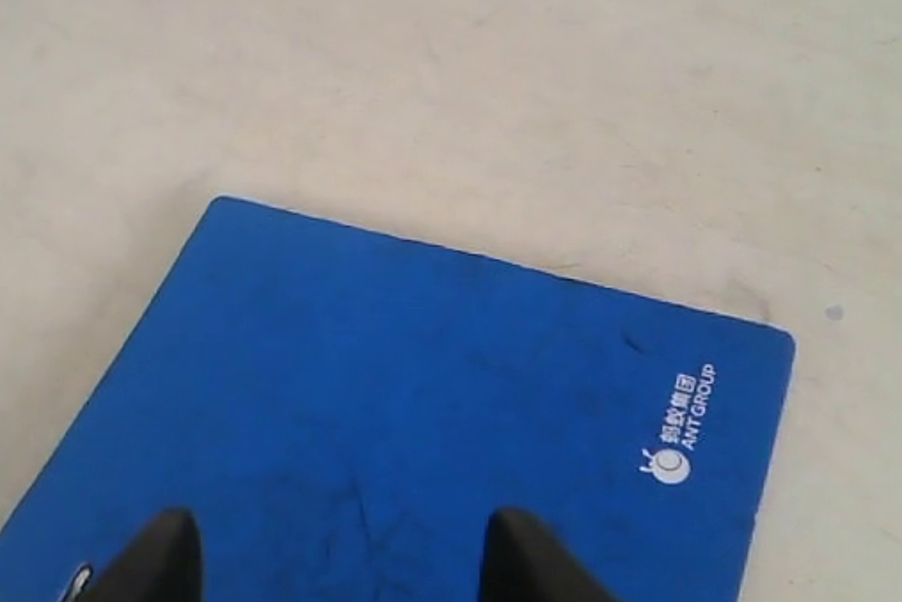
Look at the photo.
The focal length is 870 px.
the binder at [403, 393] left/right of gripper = right
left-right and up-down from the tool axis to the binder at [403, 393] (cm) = right: 1.9; down: 3.4
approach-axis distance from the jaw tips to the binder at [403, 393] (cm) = 13.3
